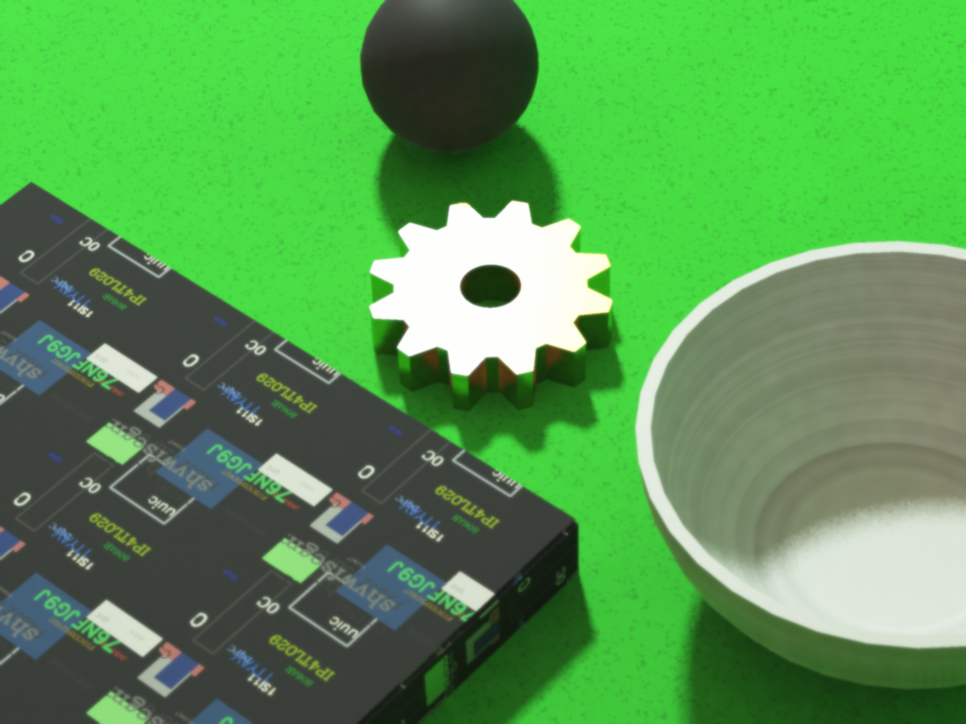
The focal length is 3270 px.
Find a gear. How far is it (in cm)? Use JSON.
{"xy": [496, 339], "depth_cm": 73.1}
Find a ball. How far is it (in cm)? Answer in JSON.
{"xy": [449, 70], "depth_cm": 76.0}
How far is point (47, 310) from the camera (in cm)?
73.4
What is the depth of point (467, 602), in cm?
67.4
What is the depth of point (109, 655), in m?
0.67
